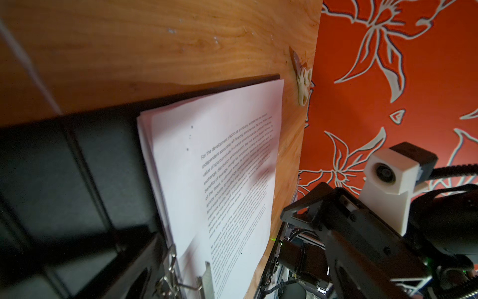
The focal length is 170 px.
**I need to point straight at the paper sheet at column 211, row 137. How much left/right, how much up/down?
[A] 20 mm to the left and 38 mm down
[B] 20 mm to the left and 38 mm up**
B

**how far is the paper sheet in front of gripper along the direction its pointing
[A] 25 mm
[B] 68 mm
[C] 35 mm
[D] 48 mm**
D

